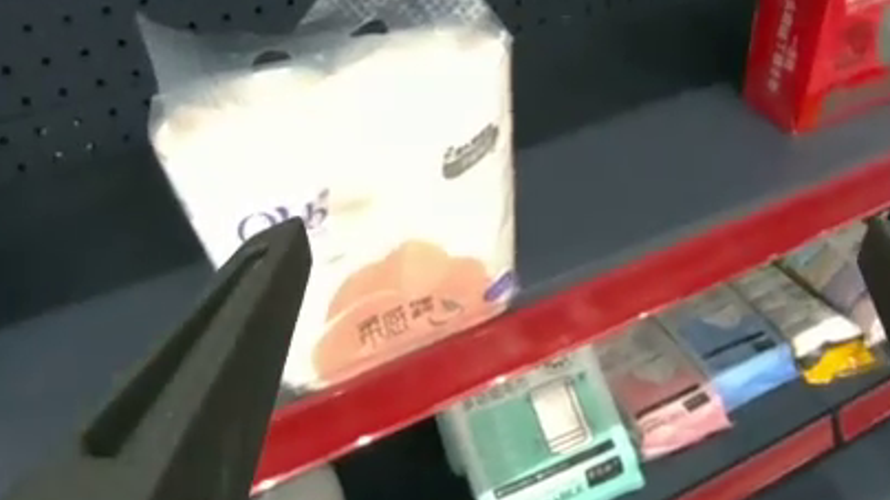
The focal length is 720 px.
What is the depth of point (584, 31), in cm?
65.9
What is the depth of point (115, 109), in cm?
54.0
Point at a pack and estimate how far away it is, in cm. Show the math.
Position in the image: (349, 194)
Edges: (190, 222), (512, 79)
Span in pixels = sqrt((512 - 190)^2 + (222 - 79)^2) = 352 px
Actual span ≈ 15.7 cm
Depth = focal length * actual span / span in pixels = 720 * 15.7 / 352 = 32.1 cm
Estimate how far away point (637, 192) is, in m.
0.484
